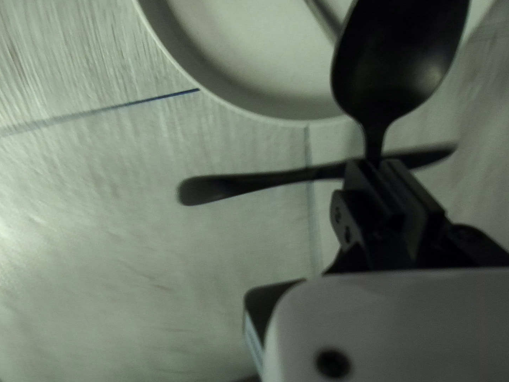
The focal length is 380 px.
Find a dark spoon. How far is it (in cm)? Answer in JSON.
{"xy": [393, 59], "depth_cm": 12.9}
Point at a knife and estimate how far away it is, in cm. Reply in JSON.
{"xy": [256, 182], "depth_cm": 30.1}
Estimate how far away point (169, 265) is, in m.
0.32
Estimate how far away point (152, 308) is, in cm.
33.9
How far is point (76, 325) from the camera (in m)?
0.33
